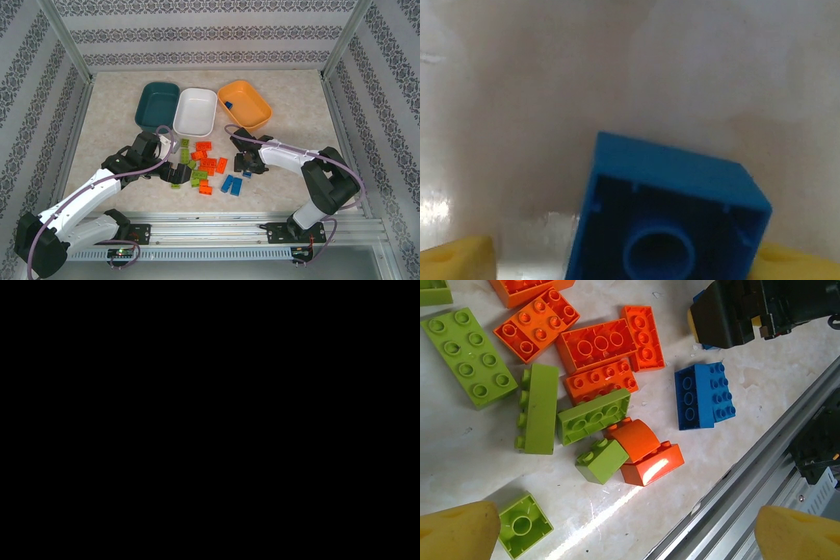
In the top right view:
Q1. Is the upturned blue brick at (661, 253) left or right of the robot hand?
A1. right

